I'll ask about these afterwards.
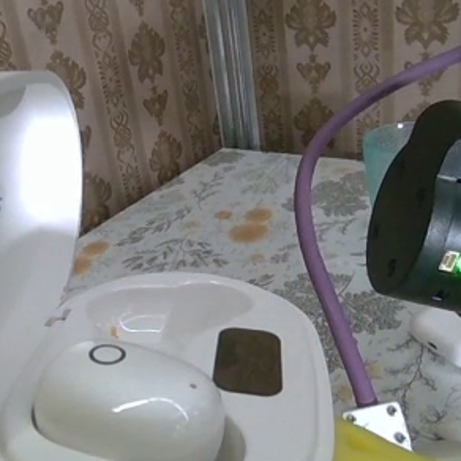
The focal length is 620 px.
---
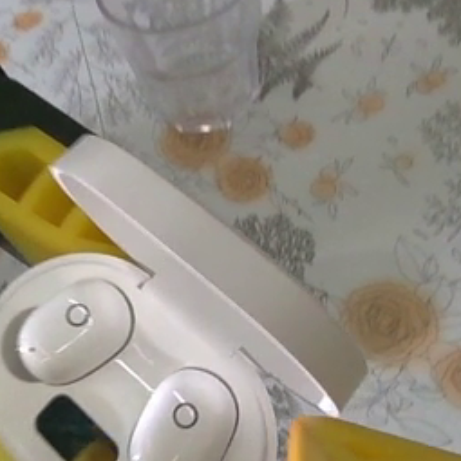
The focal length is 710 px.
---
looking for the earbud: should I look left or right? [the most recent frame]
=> left
